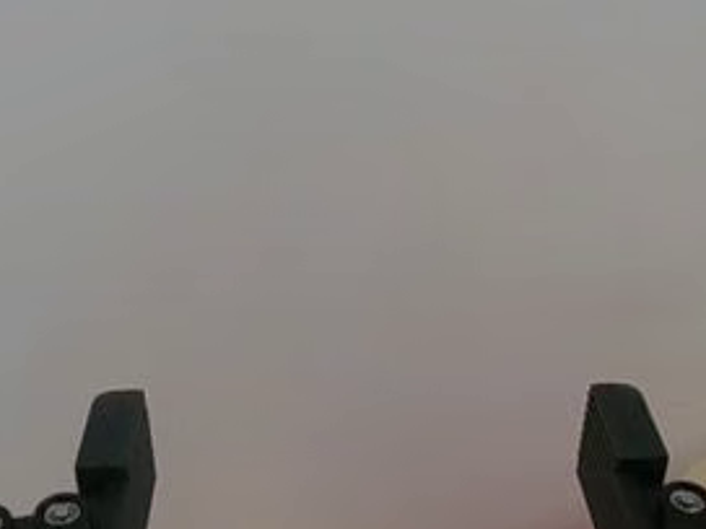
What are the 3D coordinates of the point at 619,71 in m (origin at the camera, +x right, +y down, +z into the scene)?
(0.142, -0.103, 0.550)

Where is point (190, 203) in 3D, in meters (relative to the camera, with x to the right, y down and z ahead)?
(-0.071, -0.026, 0.450)

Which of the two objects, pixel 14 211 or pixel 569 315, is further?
pixel 569 315

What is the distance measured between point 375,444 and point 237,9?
8.55 inches

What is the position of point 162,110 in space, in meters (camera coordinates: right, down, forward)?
(-0.081, -0.065, 0.438)

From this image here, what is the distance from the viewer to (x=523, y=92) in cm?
52.2

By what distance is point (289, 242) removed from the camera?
1.558ft

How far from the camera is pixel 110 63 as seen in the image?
1.395 ft

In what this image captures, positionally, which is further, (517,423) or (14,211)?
(517,423)

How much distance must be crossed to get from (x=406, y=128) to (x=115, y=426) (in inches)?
13.43

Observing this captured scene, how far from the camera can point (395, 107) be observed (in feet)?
1.606

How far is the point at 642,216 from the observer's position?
0.575m

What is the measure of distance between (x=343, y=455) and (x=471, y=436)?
7.5 centimetres

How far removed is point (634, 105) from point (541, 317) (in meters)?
0.127

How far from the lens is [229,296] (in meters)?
0.464

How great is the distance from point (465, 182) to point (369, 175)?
55 mm

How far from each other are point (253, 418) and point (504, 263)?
0.157 m

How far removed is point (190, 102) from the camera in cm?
44.3

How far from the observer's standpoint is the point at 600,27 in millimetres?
539

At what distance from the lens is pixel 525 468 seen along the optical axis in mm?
551
